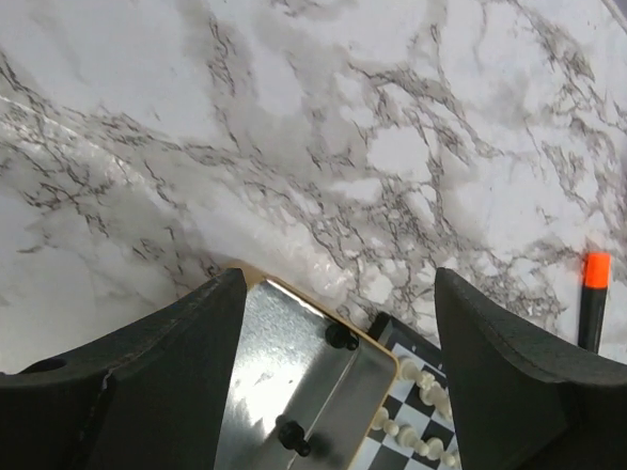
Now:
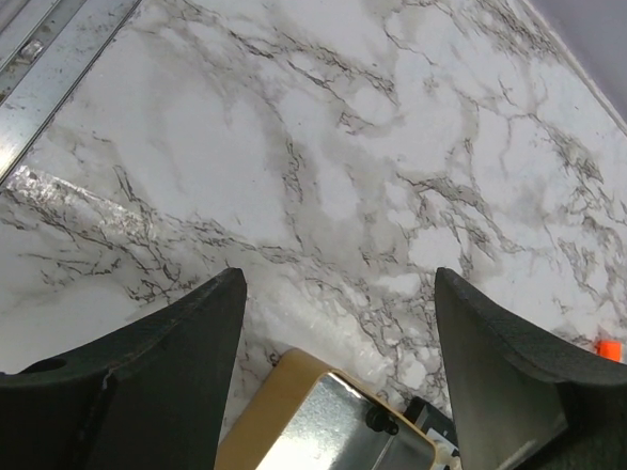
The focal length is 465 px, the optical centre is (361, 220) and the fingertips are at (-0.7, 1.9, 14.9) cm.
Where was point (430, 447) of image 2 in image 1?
[392, 360]
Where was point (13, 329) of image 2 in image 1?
out of view
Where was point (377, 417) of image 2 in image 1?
[337, 333]
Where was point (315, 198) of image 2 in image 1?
[250, 90]
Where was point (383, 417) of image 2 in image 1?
[344, 333]
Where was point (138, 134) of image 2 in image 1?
[14, 7]
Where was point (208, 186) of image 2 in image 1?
[115, 74]
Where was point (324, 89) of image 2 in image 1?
out of view
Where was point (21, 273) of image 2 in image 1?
out of view
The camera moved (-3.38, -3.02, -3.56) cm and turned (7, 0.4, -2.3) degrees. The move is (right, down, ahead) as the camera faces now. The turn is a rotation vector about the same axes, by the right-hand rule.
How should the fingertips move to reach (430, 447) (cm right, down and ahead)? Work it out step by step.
In image 1: (392, 360)
Lens distortion: small
With the camera's turn undone = (392, 360) rotated by (-7, -0.4, 2.3) degrees = (383, 426)
Shift in x = 383 - 430 = -47 px
Pixels from centre = 383 - 361 = 22 px
Depth = (focal length · move right - pixels from centre · move ahead) / shift = (465 · (-3.38) - 22 · (-3.56)) / (-47) = (-1571.7 - (-78.32)) / (-47) = -1493.38 / (-47) = 31.8 cm
Right of the camera ≈ 4.8 cm
Down from the camera ≈ 15.6 cm
From the fingertips = (right, down, depth) - fingertips = (4.8, 15.6, 31.8) - (-0.7, 1.9, 14.9) = (5.5, 13.7, 16.9) cm
If I closed now, would that point be between the fingertips? no
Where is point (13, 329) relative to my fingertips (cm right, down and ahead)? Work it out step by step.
In image 1: out of view, so can't triangulate
Estimated depth ≈ 22.6 cm
Right of the camera ≈ -17.2 cm
Down from the camera ≈ 5.4 cm
From the fingertips = (right, down, depth) - fingertips = (-17.2, 5.4, 22.6) - (-0.7, 1.9, 14.9) = (-16.5, 3.5, 7.7) cm
If I closed now, would that point be between the fingertips? no
